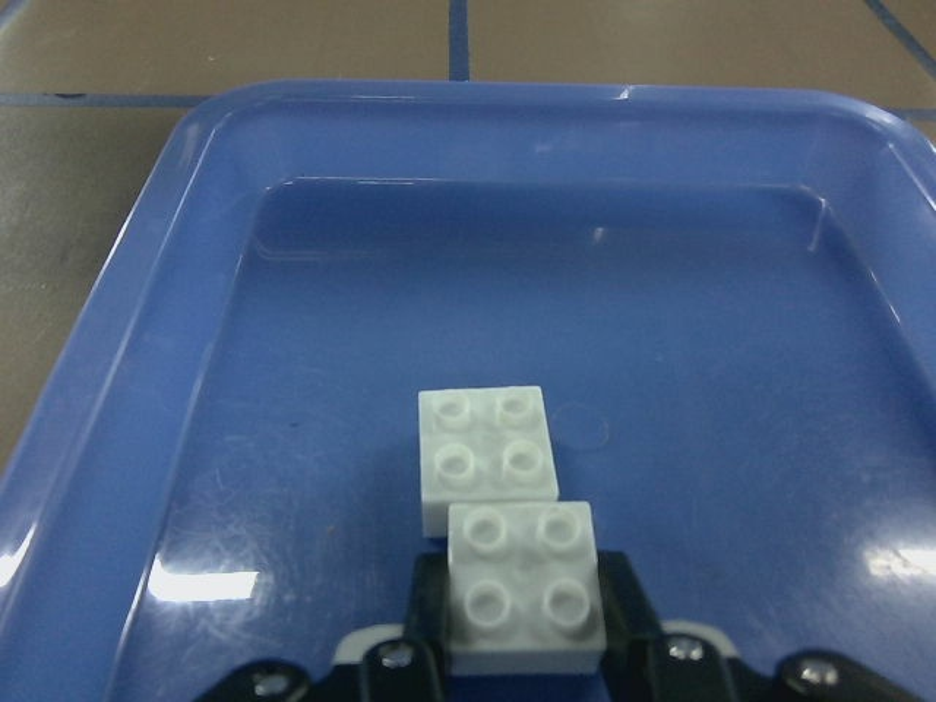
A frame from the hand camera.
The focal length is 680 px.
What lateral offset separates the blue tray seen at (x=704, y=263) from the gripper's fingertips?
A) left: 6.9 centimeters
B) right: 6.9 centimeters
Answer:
B) right: 6.9 centimeters
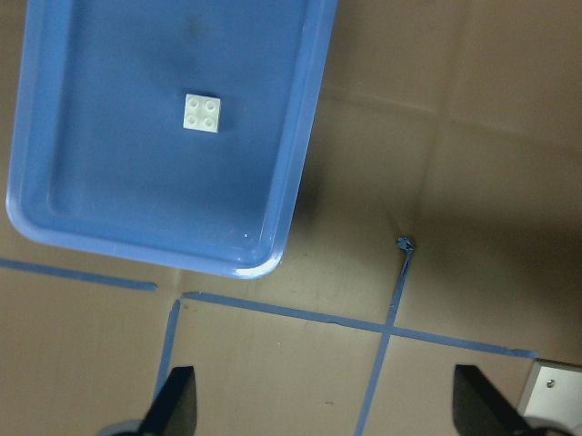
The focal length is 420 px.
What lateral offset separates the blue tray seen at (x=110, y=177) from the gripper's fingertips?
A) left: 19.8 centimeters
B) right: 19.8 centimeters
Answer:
A) left: 19.8 centimeters
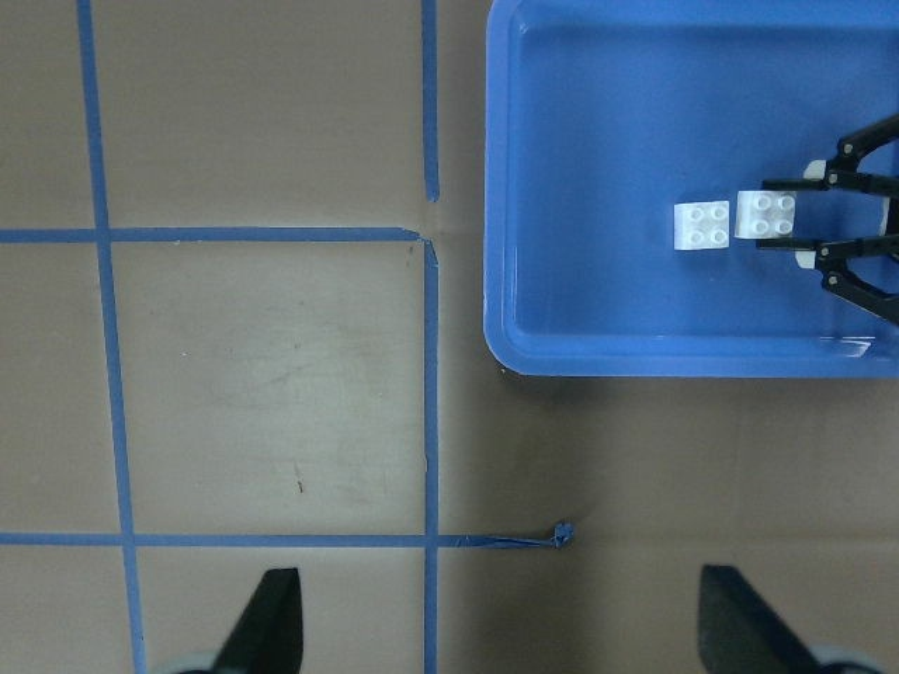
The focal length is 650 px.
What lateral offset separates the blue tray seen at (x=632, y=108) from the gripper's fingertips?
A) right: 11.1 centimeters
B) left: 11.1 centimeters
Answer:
A) right: 11.1 centimeters
